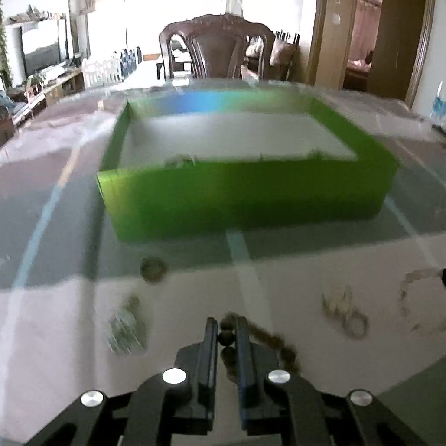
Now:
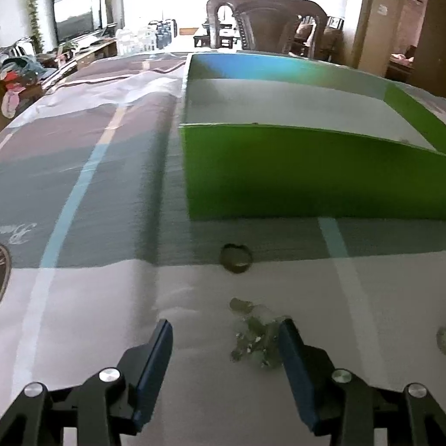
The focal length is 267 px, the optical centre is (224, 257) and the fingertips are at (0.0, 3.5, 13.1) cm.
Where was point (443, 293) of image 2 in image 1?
[352, 284]
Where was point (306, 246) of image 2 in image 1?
[213, 256]
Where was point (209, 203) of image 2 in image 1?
[134, 229]
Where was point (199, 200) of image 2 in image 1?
[125, 228]
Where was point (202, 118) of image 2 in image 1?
[129, 160]
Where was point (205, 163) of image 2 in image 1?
[125, 201]
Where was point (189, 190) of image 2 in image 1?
[113, 221]
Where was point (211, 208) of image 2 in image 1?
[136, 233]
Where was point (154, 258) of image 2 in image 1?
[93, 275]
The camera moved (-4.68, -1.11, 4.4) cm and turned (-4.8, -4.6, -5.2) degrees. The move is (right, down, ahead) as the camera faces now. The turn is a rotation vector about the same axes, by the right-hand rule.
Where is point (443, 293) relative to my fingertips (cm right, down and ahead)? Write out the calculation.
Match in image 1: (352, 284)
Lens distortion: too large to triangulate
Estimated depth: about 15.5 cm
Right of the camera: about 17.2 cm
Down from the camera: about 2.9 cm
From the fingertips = (right, down, depth) - fingertips = (17.2, 2.9, 15.5) - (0.0, 3.5, 13.1) = (17.2, -0.6, 2.4) cm
Between the fingers? no
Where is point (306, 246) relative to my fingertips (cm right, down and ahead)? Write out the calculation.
Match in image 1: (213, 256)
Lens distortion: small
Without the rotation = (213, 256) rotated by (4.8, 4.6, 5.2) degrees = (236, 234)
Parallax in x = 236 - 306 = -70 px
Pixels from centre = 236 - 224 = 12 px
Depth = (focal length * move right - pixels from centre * move ahead) / parallax = (267 * (-4.68) - 12 * 4.4) / (-70) = (-1249.56 - 52.8) / (-70) = -1302.36 / (-70) = 18.6 cm
Right of the camera: about 5.9 cm
Down from the camera: about -0.7 cm
From the fingertips = (right, down, depth) - fingertips = (5.9, -0.7, 18.6) - (0.0, 3.5, 13.1) = (5.9, -4.2, 5.5) cm
Between the fingers? no
